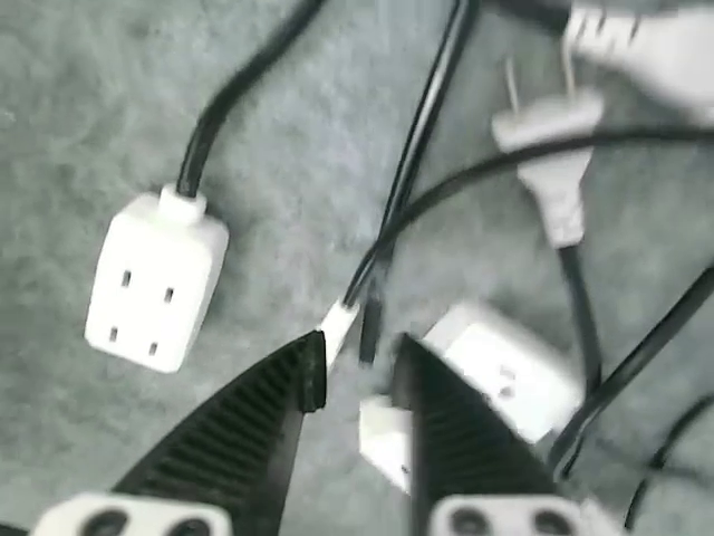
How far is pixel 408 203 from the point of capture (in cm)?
14.3

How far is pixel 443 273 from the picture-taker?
15.6 cm

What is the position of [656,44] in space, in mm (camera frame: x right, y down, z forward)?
(63, -49, 111)

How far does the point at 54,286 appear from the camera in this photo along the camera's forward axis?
0.165m

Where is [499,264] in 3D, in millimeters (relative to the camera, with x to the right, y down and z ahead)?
(40, -1, 153)

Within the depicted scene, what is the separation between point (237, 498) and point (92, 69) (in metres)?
0.110

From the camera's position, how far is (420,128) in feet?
0.422

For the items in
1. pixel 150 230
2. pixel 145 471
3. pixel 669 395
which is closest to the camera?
pixel 145 471

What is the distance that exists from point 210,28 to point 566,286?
0.123 m

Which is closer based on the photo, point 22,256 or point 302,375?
point 302,375

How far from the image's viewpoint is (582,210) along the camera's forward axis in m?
0.143

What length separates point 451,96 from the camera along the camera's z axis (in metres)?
0.127

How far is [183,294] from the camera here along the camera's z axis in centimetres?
13.9

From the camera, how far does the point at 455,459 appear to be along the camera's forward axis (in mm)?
87

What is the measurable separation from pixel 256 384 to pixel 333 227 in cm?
5.8

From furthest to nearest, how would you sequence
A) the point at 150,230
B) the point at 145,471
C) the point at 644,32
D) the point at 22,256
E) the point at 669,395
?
the point at 669,395 → the point at 22,256 → the point at 150,230 → the point at 644,32 → the point at 145,471

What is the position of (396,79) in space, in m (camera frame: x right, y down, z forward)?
(0.007, -0.047, 0.125)

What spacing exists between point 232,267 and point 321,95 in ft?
0.202

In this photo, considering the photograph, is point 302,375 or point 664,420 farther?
point 664,420

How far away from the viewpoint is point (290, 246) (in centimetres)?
15.3

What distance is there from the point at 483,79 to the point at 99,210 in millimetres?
114

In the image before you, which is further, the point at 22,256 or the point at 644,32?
the point at 22,256

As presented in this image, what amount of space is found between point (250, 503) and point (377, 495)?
16.1 cm
